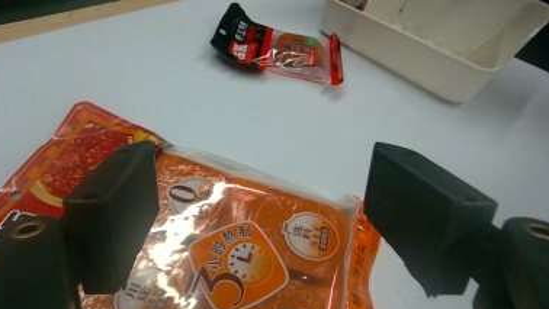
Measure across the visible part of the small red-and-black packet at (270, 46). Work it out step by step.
Real size ≈ 15.2 cm
Endpoints: (217, 29), (342, 69)
Size in the image = √((342 − 217)² + (69 − 29)²) = 131 px
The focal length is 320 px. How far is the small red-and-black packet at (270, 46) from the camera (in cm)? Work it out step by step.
Depth = focal length × real size / size in the image = 320 × 15.2 / 131 = 37.1 cm
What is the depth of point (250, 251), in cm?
19.2
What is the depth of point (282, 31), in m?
0.407
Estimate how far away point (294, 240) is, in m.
0.201
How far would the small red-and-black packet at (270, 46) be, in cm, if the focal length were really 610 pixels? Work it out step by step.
Depth = focal length × real size / size in the image = 610 × 15.2 / 131 = 70.8 cm
